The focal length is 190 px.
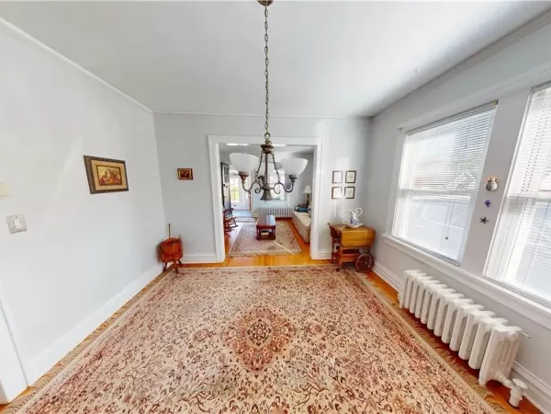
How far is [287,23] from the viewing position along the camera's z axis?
120cm

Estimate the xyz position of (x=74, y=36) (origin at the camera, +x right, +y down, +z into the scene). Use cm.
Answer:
(-140, -119, 130)

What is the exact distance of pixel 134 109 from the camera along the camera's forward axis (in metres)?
2.30

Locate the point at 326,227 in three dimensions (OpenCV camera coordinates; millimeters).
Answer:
(859, 350, 3141)

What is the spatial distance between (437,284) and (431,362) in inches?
24.3

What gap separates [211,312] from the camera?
1995 mm

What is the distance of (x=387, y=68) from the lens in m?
1.65

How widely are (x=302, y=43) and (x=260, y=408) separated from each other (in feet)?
8.12

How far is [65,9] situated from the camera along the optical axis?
3.58ft

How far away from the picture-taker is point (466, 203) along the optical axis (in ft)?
5.38

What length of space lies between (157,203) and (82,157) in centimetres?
112

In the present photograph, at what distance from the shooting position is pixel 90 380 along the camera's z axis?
1.33m

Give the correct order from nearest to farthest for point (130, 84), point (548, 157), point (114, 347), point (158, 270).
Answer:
point (548, 157)
point (114, 347)
point (130, 84)
point (158, 270)

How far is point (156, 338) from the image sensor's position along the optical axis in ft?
5.50

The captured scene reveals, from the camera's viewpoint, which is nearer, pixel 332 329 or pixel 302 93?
pixel 332 329

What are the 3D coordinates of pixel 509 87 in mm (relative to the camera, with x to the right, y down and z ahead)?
(1615, -821, 1287)

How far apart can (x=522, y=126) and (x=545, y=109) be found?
12 cm

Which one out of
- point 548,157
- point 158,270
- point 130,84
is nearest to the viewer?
point 548,157

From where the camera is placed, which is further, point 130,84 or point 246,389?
point 130,84

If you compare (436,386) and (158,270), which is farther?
(158,270)

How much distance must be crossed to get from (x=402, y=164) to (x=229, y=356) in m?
2.72

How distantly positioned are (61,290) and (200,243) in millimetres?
1629

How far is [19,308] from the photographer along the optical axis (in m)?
1.27
